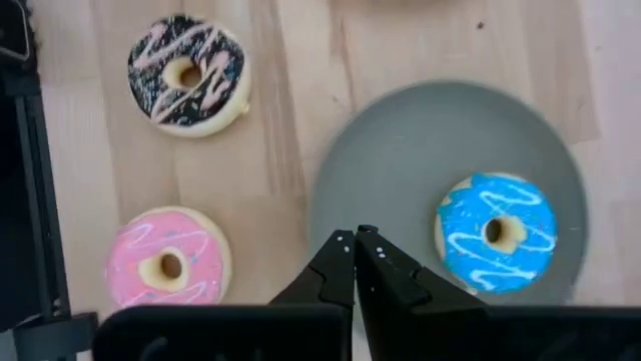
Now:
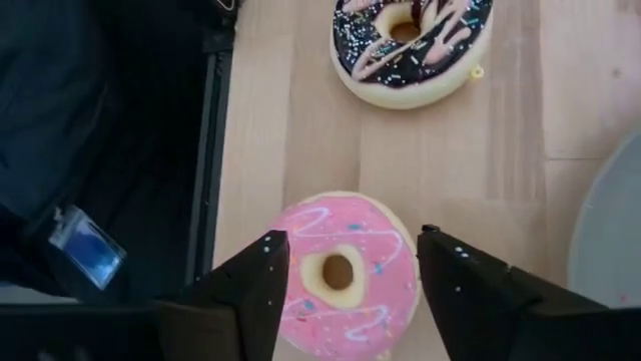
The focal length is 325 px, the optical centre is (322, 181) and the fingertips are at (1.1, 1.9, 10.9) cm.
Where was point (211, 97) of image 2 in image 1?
[29, 138]
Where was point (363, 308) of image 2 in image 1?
[189, 286]
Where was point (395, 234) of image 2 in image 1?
[202, 233]
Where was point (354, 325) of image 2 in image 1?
[185, 298]
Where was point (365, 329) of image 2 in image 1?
[193, 299]
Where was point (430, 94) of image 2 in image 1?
[214, 126]
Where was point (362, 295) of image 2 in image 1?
[187, 278]
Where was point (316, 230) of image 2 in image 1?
[145, 241]
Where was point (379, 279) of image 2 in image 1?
[196, 265]
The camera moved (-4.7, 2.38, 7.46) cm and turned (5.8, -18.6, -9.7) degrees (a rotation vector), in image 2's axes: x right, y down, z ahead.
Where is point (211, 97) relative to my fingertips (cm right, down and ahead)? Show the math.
In image 1: (29, 138)
Lens distortion: small
Without the rotation = (29, 138) rotated by (-5.8, 18.6, 9.7) degrees = (189, 145)
Shift in y = 145 - 97 = 48 px
Pixels from centre = 145 - 181 = -36 px
Depth = (focal length * move down - pixels from centre * move ahead) / shift = (325 * 2.38 - (-36) * 7.46) / 48 = (773.5 - (-268.56)) / 48 = 1042.06 / 48 = 21.7 cm
Right of the camera = (x - centre x) * depth / focal length = (211 - 322) * 21.7 / 325 = -7.4 cm
Down from the camera = (y - centre y) * depth / focal length = (97 - 181) * 21.7 / 325 = -5.6 cm
Offset = (right, down, depth) - fingertips = (-7.4, -5.6, 21.7) - (1.1, 1.9, 10.9) = (-8.5, -7.5, 10.8) cm
Between the fingers? no
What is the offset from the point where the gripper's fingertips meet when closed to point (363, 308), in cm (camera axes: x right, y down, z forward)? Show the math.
In image 1: (189, 286)
Lens distortion: small
Without the rotation = (189, 286) rotated by (-5.8, 18.6, 9.7) degrees = (281, 299)
Shift in x = 281 - 363 = -82 px
Pixels from centre = 281 - 322 = -41 px
Depth = (focal length * move right - pixels from centre * move ahead) / shift = (325 * (-4.7) - (-41) * 7.46) / (-82) = (-1527.5 - (-305.86)) / (-82) = -1221.64 / (-82) = 14.9 cm
Right of the camera = (x - centre x) * depth / focal length = (363 - 322) * 14.9 / 325 = 1.9 cm
Down from the camera = (y - centre y) * depth / focal length = (308 - 181) * 14.9 / 325 = 5.8 cm
Offset = (right, down, depth) - fingertips = (1.9, 5.8, 14.9) - (1.1, 1.9, 10.9) = (0.8, 3.9, 4.0) cm
Between the fingers? no
